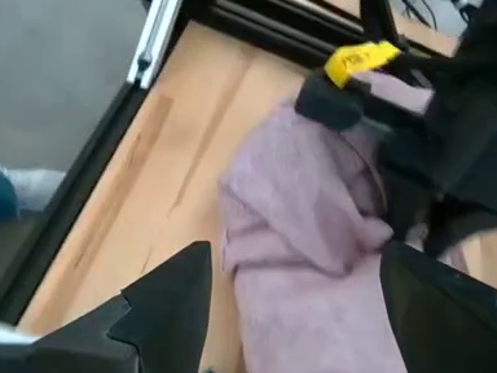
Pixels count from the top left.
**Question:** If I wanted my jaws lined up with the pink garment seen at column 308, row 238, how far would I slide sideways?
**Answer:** Best guess: 2.0 cm right.

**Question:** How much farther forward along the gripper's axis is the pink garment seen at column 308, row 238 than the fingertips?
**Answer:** 11.7 cm from the fingertips.

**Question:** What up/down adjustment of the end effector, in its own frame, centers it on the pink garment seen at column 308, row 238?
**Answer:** It's 5.5 cm down in the gripper's frame.

